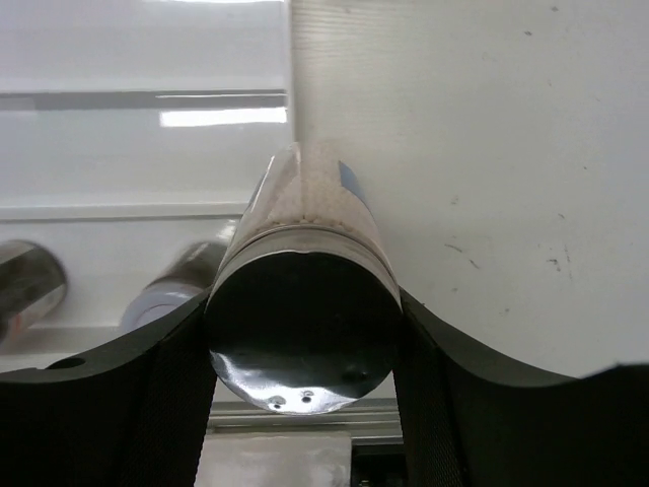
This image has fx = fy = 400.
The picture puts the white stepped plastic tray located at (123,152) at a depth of 29 centimetres.
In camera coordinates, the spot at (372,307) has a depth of 11 centimetres.
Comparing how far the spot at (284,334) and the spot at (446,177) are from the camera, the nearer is the spot at (284,334).
